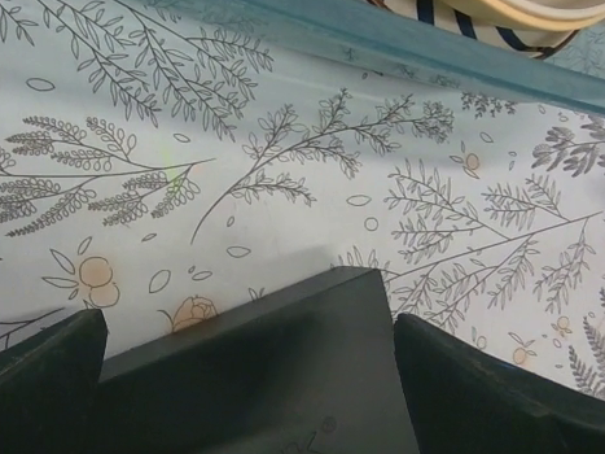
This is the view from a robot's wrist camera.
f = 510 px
distance camera to the spot at pixel (3, 291): 147 mm
the spot at pixel (70, 96) range from camera: 159 mm
sensor-to-spot at pixel (341, 169) distance: 206 mm
